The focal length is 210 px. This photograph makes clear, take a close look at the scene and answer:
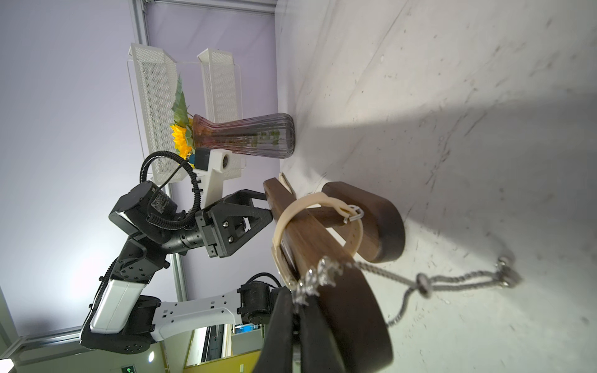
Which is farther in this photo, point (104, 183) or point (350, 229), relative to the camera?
point (104, 183)

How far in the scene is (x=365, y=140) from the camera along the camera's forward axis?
19.7 cm

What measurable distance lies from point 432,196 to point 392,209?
0.035 metres

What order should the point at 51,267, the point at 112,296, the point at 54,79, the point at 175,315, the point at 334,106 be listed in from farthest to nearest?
the point at 51,267 → the point at 54,79 → the point at 175,315 → the point at 112,296 → the point at 334,106

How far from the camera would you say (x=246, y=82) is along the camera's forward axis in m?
0.703

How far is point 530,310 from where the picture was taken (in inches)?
3.41

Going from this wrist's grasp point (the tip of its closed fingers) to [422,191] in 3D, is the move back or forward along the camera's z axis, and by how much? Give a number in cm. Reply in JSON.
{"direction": "forward", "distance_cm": 4.1}

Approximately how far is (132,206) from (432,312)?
1.114ft

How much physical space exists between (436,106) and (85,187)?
36.44 inches

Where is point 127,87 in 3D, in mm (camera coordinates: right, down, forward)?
(-500, -262, 623)

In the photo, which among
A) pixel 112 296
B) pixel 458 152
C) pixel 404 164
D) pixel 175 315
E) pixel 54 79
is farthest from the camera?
pixel 54 79

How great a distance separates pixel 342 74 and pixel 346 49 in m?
0.022

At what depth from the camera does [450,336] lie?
0.405ft

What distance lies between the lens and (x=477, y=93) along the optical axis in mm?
100

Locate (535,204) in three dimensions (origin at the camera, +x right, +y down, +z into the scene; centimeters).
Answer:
(9.6, 0.8, 8.3)

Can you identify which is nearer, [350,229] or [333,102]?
[350,229]

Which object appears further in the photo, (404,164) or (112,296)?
(112,296)

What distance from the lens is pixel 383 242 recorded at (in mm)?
154

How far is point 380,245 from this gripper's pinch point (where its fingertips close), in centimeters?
8.7

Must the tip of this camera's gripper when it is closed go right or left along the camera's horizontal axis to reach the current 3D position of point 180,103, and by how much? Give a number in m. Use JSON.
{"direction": "left", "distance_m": 0.224}

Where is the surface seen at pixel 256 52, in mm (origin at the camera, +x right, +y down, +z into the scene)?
(-126, -398, 689)

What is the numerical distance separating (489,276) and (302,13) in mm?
424

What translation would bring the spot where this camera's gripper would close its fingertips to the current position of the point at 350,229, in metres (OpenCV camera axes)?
(0.043, -0.016, 0.069)

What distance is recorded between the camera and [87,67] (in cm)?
59.3

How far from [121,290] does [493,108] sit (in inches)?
20.23

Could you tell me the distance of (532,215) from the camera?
84mm

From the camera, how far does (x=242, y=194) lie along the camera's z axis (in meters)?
0.358
